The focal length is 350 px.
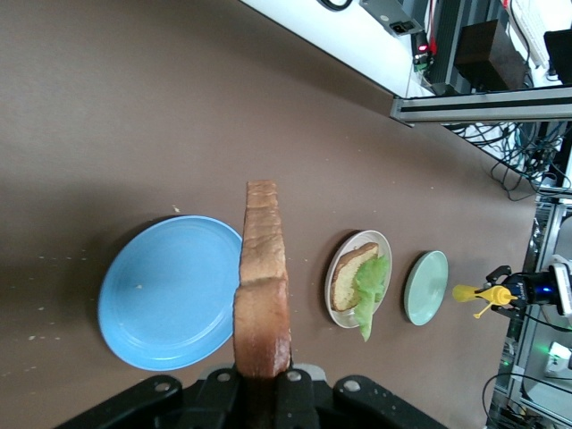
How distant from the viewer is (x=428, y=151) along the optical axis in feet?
2.630

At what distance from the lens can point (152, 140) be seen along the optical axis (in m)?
0.389

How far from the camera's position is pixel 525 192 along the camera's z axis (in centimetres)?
136.3

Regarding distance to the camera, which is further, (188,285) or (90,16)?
(188,285)

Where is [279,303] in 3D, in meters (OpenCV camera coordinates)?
(-0.004, 0.030, 0.123)

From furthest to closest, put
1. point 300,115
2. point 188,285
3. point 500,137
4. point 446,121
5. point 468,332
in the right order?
point 468,332 → point 500,137 → point 446,121 → point 300,115 → point 188,285

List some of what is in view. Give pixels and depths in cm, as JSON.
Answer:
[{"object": "slice", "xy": [264, 287], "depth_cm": 12.7}]

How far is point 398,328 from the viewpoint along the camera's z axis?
861 mm

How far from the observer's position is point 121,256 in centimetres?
37.2

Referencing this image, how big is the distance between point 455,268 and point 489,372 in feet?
2.592

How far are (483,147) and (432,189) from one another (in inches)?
12.02

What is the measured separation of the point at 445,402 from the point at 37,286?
4.240 ft

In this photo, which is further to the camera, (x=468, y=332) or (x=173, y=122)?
(x=468, y=332)

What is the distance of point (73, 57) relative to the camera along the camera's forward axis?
1.073 ft

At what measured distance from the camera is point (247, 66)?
17.77 inches

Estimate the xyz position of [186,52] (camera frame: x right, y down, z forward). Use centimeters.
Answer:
(-11.9, -19.1, 39.6)

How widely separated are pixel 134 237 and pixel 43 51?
7.51 inches

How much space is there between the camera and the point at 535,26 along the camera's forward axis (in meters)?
1.001
